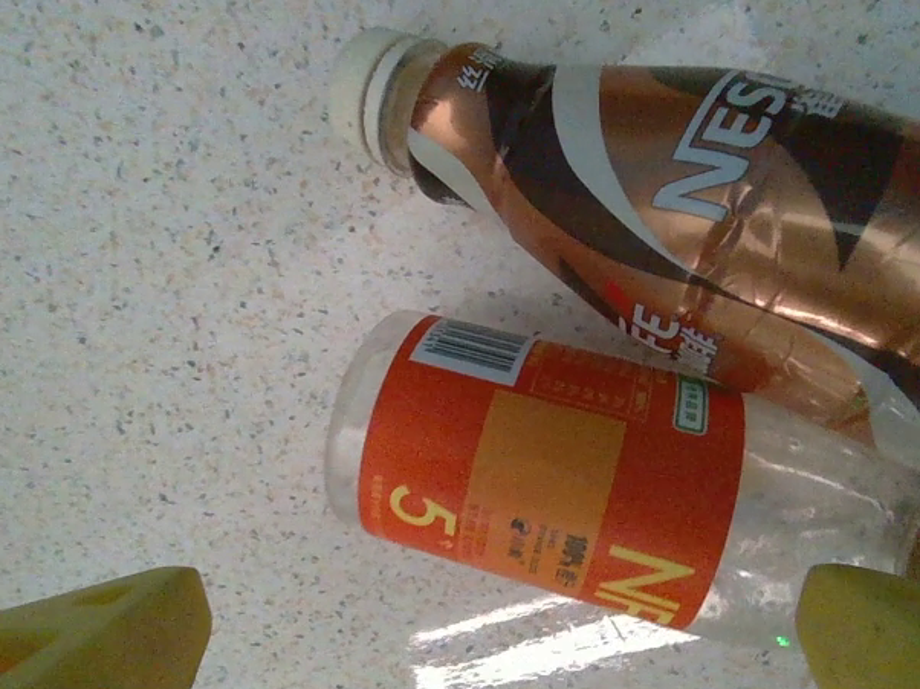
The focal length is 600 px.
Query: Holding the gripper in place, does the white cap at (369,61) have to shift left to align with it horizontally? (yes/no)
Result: no
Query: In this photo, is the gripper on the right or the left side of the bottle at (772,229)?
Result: left
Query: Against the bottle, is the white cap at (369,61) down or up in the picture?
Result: up
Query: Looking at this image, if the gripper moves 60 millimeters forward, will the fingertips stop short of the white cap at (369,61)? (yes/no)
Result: yes
